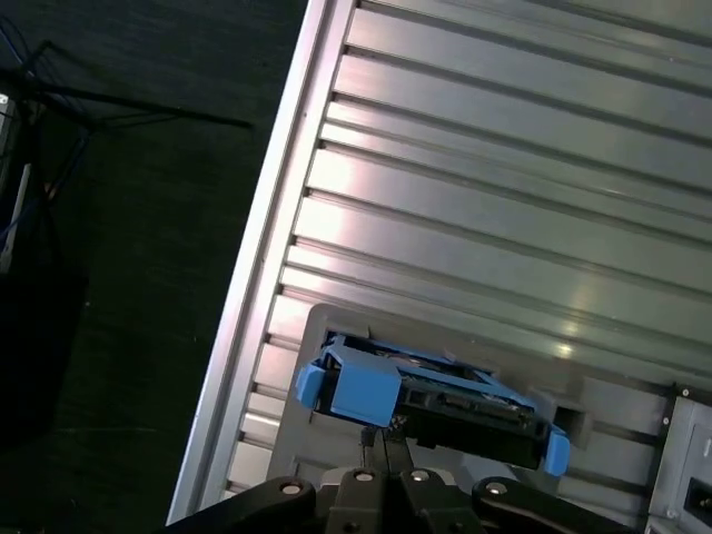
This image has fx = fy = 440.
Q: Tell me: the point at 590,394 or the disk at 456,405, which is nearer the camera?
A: The disk at 456,405
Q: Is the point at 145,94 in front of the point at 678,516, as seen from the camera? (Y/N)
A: N
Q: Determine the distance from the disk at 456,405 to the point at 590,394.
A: 20.8 cm
